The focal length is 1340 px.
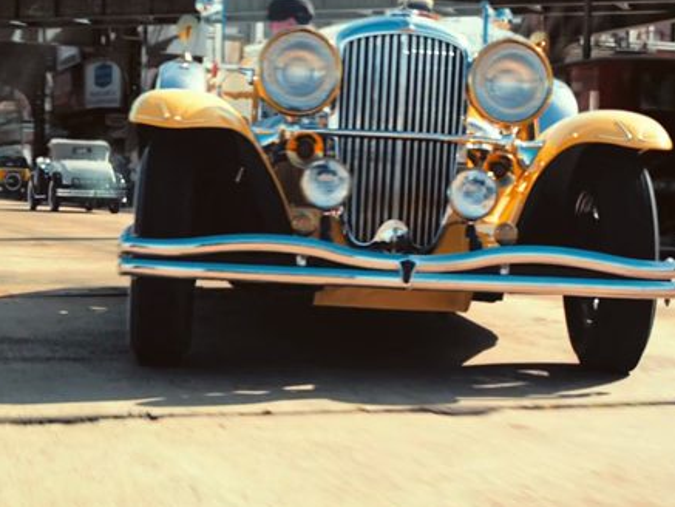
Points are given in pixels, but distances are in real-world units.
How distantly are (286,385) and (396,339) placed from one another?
172 centimetres

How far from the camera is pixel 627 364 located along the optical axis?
5813 millimetres

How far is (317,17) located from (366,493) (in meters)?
4.28

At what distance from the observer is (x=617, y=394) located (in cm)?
538

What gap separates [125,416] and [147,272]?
0.77 meters

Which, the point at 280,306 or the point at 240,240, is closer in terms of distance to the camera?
the point at 240,240

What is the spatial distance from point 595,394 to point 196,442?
1879 millimetres

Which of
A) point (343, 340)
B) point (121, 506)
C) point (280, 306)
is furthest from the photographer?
point (280, 306)

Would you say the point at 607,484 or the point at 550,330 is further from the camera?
the point at 550,330

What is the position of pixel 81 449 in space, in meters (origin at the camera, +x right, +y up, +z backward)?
(-0.77, -0.59, -3.99)

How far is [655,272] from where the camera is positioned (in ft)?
17.7

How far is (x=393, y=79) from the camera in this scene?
19.1ft

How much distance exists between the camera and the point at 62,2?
1300 inches

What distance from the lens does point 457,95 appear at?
5.88m

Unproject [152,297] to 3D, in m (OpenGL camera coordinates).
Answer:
(-0.74, -0.18, -5.33)

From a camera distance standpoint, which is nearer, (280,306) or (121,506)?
(121,506)

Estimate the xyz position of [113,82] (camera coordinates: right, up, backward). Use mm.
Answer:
(-8192, 6251, -48831)

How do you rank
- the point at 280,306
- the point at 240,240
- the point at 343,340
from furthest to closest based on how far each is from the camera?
the point at 280,306 → the point at 343,340 → the point at 240,240

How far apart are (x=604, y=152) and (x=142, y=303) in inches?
79.6

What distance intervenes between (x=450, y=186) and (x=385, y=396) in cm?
104

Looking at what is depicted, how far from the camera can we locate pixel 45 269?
11.2 meters

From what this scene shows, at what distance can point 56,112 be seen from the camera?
55.0 metres

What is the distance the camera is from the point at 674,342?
23.9ft
